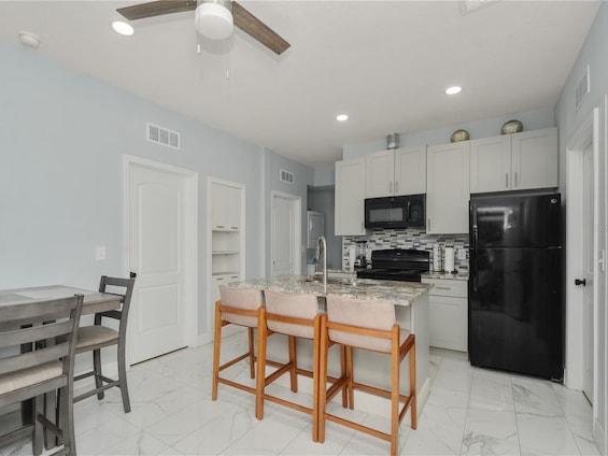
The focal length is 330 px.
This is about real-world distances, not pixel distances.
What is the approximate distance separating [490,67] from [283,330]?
2.66 m

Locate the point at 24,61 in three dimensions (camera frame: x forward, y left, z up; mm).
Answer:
(2360, 2096, 1245)

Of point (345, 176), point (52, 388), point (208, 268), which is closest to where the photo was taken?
point (52, 388)

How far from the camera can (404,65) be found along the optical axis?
268cm

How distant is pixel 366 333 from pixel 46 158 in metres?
2.70

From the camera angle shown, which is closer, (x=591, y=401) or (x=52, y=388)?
(x=52, y=388)

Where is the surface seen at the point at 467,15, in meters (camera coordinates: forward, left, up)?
(2.11, -1.03, 1.34)

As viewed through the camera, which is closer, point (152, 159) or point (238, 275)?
point (152, 159)

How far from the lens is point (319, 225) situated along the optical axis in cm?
647

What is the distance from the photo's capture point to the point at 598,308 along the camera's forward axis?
2.08 m

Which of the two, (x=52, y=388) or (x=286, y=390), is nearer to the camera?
(x=52, y=388)

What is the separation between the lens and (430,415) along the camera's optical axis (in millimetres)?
2366

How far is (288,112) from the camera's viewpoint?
3627mm

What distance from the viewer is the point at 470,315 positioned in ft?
10.8

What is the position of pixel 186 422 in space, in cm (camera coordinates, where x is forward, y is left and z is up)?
(222, 81, -134)

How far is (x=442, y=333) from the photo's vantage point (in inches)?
144

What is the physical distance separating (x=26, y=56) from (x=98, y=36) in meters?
0.67

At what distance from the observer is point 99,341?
7.20 ft

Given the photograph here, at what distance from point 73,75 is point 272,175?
2885 millimetres

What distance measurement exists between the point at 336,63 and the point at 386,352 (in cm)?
217

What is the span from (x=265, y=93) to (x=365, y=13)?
1.32 meters

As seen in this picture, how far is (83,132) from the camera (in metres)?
2.72

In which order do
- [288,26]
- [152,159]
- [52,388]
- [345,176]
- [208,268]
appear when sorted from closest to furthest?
[52,388] < [288,26] < [152,159] < [208,268] < [345,176]
